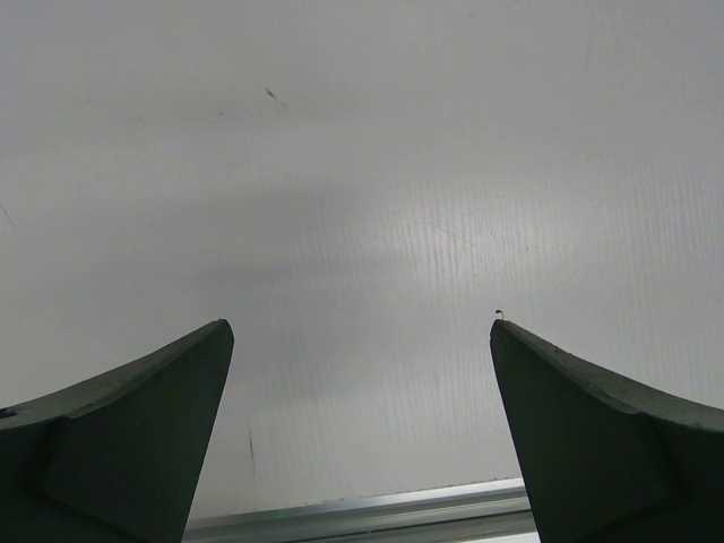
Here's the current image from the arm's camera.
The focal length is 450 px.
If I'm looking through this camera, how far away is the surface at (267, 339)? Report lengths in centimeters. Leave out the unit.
29.3
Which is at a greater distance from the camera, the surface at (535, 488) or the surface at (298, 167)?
surface at (298, 167)
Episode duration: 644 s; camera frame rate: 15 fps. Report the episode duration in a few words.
644 s
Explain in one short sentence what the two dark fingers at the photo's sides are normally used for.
They are used to grasp and hold objects.
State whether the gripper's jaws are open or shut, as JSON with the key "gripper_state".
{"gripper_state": "open"}
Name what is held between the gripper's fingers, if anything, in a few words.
Nothing is held.
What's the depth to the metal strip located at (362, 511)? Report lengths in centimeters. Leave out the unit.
30.6
